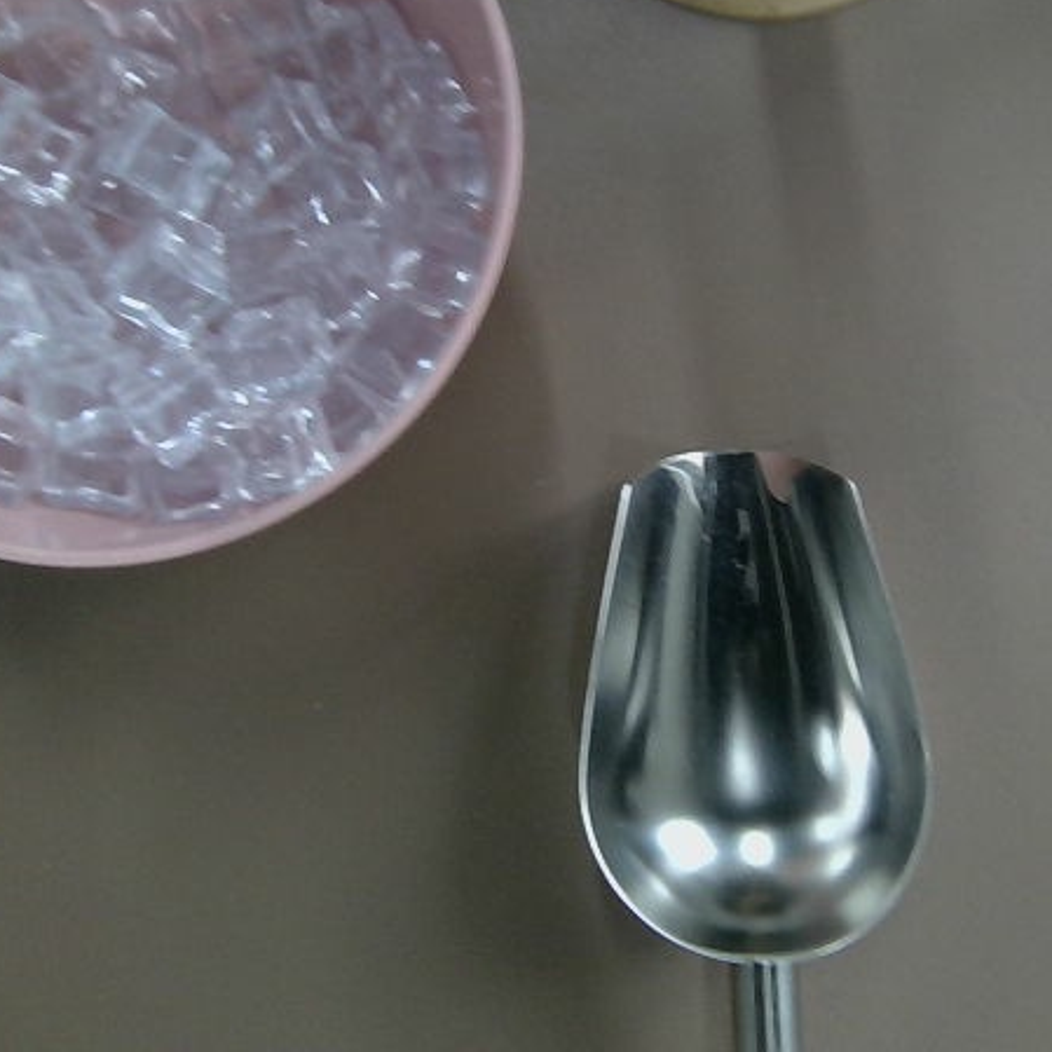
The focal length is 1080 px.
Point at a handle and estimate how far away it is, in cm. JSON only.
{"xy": [762, 982], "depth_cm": 35.0}
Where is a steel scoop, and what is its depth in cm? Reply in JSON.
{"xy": [753, 760], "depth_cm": 34.4}
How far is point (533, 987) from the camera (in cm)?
36.8
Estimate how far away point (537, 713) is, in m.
0.376
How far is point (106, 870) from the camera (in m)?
0.372
